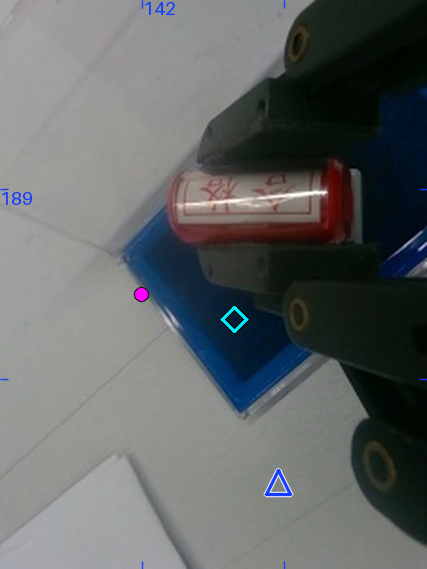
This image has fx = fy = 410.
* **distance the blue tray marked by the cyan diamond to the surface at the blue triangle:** 6.8cm
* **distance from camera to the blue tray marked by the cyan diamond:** 16.1cm
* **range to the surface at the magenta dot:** 19.3cm
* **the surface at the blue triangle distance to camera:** 17.1cm
